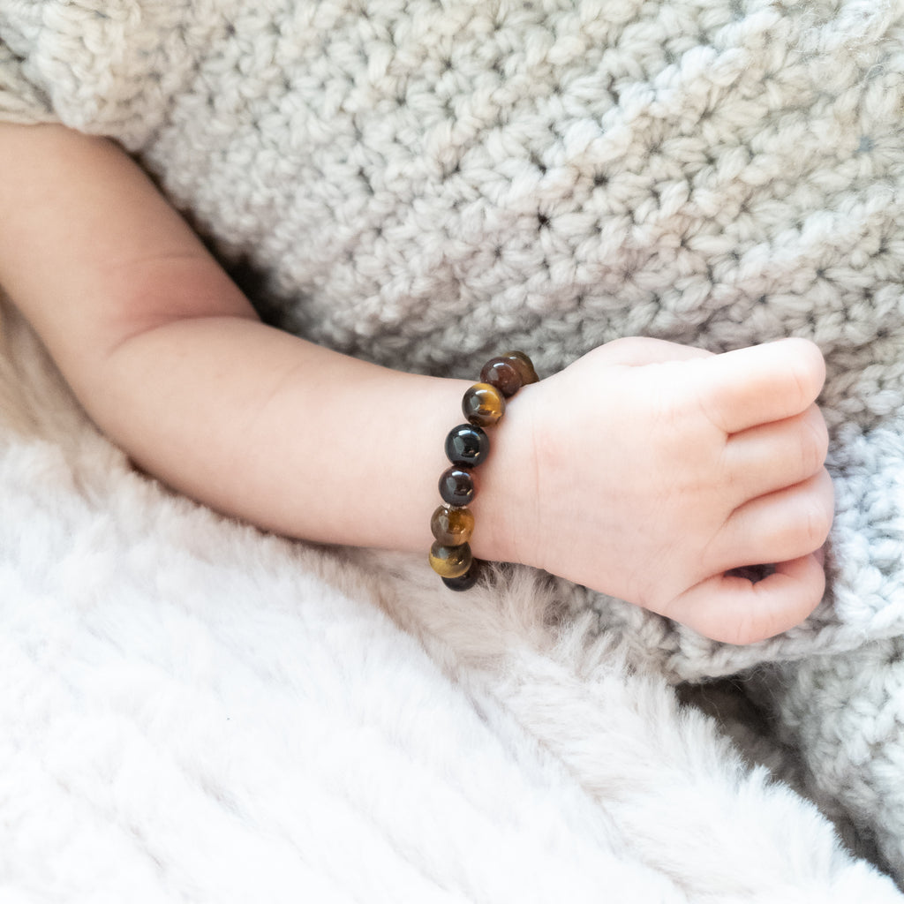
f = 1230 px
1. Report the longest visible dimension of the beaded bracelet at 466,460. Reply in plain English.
It measures roughly 44 mm.
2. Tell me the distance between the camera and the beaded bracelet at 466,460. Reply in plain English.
I'd estimate 225 mm.
